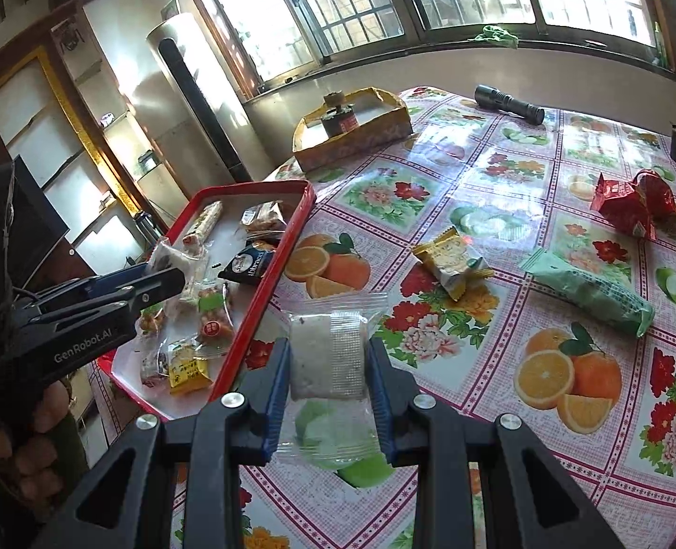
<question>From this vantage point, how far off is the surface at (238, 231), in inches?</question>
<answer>Estimated at 13.8 in.</answer>
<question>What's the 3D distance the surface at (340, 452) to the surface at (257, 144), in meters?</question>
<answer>Looks like 2.099 m.</answer>
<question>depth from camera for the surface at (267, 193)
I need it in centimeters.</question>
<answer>I'd estimate 36.3 cm.</answer>
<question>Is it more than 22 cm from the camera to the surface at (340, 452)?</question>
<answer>No</answer>
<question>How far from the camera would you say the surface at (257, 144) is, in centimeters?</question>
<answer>Approximately 189.1 cm.</answer>
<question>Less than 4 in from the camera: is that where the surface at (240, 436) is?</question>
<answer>Yes</answer>
